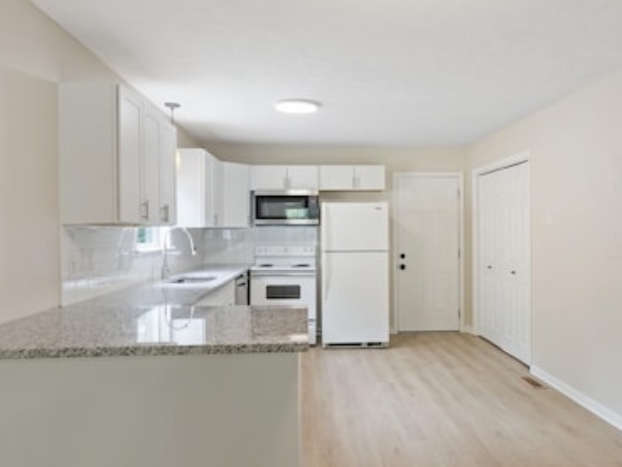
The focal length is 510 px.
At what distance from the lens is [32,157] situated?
244 cm

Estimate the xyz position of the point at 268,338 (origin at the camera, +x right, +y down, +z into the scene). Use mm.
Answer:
(-145, 372, 1830)

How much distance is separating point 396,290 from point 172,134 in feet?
11.8

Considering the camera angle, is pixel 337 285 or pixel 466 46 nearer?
pixel 466 46

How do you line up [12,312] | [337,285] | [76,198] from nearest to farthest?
[12,312], [76,198], [337,285]

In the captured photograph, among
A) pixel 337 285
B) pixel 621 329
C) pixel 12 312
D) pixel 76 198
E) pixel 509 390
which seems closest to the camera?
pixel 12 312

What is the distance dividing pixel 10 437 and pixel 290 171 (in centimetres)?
437

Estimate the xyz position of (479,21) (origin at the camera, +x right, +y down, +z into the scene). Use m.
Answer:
(0.85, -1.06, 2.54)

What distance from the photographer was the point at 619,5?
7.73 feet

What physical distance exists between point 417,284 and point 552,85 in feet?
10.4

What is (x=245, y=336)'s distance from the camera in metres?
1.88

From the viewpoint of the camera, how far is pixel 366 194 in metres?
6.30

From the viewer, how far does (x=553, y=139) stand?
413 centimetres

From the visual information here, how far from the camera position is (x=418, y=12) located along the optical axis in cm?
247

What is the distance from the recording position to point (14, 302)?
2.29 meters

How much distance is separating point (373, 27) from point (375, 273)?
3.35m

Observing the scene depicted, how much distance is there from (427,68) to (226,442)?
249 centimetres

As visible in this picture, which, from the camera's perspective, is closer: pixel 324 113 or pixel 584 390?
pixel 584 390

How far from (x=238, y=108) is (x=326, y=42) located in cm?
167

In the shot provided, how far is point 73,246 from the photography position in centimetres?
285

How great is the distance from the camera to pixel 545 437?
3102 mm

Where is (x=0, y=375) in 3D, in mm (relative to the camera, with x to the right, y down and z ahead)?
(-1165, 536, 1999)

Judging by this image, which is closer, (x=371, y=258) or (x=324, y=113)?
(x=324, y=113)
